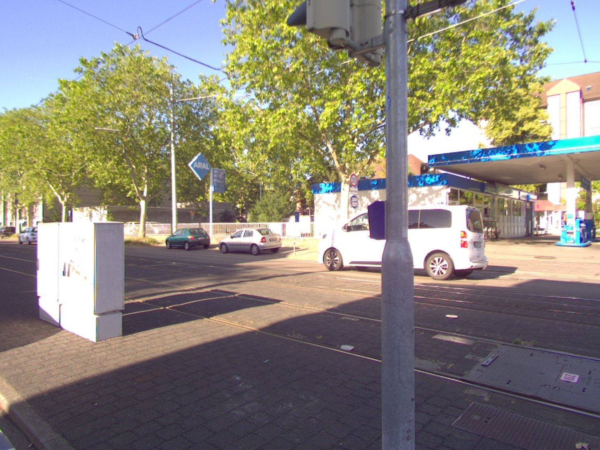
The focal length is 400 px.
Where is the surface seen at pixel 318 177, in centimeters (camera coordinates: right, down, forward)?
(284, -711, 6109)

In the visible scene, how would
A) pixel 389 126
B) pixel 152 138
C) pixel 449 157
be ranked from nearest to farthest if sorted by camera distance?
pixel 389 126 → pixel 449 157 → pixel 152 138

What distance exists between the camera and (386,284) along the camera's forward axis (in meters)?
9.08

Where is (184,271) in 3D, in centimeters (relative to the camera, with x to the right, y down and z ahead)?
(-353, 137, 1214)

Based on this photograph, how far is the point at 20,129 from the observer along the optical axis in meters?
38.5

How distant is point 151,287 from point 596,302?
28.5ft

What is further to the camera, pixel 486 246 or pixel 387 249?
pixel 387 249

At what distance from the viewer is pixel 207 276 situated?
10765 millimetres

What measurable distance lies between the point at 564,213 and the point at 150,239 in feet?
159

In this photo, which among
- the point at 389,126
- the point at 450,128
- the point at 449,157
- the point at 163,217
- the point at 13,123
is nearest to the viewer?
the point at 389,126

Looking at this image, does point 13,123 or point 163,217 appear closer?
point 13,123

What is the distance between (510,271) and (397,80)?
9.36 metres

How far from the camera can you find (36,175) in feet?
136

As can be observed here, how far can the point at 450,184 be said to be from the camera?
913 inches

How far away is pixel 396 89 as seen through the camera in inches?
76.6

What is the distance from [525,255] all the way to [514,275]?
5.74 metres

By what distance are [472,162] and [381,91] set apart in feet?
72.6

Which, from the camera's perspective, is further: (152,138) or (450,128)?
(152,138)

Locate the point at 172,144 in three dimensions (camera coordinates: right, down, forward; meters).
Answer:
(-11.91, -7.26, 36.70)

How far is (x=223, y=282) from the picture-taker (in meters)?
9.56

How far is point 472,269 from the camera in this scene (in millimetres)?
9599

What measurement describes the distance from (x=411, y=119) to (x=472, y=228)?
8.55 meters

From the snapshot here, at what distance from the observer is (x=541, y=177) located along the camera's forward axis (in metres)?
29.7
